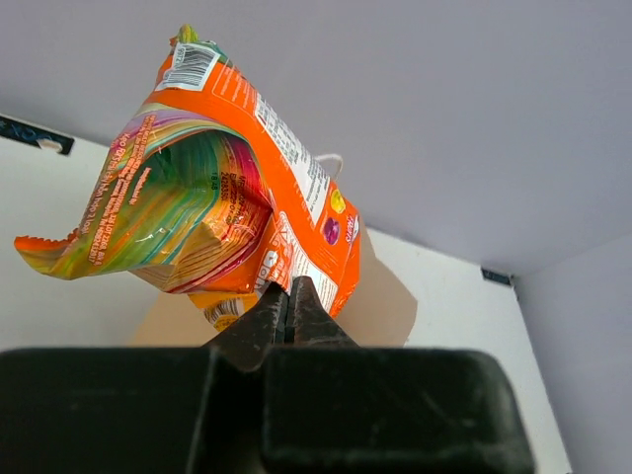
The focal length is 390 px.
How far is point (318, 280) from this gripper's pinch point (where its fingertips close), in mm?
21

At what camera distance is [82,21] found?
422 mm

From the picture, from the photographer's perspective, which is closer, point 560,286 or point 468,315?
point 468,315

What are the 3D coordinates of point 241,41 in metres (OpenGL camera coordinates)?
(-0.078, 0.231, -0.448)

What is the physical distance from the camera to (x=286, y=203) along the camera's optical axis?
151 millimetres

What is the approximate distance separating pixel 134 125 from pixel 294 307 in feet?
0.248

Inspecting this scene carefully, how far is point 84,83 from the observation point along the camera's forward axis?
19.34 inches

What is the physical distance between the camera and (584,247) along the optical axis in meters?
0.870

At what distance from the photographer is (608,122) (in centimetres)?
55.9

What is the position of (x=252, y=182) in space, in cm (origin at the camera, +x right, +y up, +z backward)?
(-2.0, 2.1, -13.7)

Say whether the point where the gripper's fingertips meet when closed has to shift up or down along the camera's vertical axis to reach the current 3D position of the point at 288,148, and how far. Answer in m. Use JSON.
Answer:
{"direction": "up", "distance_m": 0.055}

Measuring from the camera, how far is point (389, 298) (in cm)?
37.6

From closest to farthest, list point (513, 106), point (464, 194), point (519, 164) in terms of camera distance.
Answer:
point (513, 106) < point (519, 164) < point (464, 194)

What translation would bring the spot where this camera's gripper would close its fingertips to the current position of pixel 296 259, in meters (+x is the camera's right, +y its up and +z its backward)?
(0.001, 0.010, -0.003)

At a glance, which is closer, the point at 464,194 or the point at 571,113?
the point at 571,113

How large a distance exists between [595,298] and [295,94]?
0.798 m

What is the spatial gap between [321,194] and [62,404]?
0.514 feet

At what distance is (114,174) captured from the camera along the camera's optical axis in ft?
0.369

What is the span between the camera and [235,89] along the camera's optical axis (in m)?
0.141

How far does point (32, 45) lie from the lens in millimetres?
446

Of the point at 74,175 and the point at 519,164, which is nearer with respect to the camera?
the point at 74,175

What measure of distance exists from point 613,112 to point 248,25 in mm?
515

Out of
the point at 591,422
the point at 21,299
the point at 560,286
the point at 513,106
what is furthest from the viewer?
the point at 560,286

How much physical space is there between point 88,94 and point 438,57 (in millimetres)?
452

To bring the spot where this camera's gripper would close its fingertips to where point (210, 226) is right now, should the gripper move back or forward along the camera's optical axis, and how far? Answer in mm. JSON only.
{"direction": "back", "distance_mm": 18}

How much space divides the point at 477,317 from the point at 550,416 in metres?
0.247

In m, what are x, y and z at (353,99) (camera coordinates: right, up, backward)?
(0.060, 0.191, -0.521)
